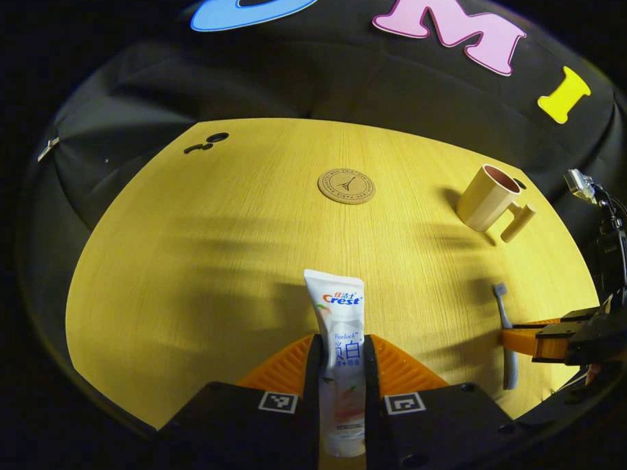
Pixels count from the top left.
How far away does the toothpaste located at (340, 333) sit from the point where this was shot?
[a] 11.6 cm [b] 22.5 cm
[a]
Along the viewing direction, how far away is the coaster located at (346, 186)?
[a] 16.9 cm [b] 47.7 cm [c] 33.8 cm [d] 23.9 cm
[c]
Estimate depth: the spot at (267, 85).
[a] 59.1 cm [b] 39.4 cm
[b]
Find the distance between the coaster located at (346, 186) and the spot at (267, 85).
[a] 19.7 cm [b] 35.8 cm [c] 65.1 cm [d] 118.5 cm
[b]
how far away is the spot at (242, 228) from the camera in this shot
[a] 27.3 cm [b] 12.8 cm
[a]
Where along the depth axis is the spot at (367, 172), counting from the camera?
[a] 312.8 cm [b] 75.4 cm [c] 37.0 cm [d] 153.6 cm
[c]
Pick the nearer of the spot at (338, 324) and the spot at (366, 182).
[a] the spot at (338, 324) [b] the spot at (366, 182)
[a]
